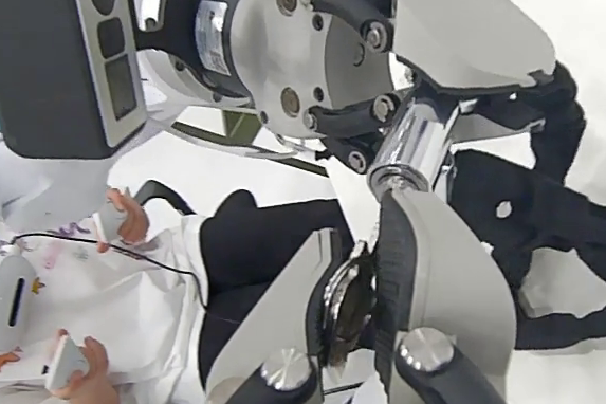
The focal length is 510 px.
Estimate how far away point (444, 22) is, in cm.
14.6
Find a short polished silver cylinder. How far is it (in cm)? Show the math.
Location: (414, 152)
Edge pixels: (386, 135), (444, 163)
Apparent size = sqrt((444 - 386)^2 + (163 - 135)^2) = 64 px
Physical size ≈ 1.9 cm
Distance from the camera = focal length * physical size / apparent size = 510 * 1.9 / 64 = 15.1 cm
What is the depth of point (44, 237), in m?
0.848
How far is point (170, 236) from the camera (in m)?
0.956
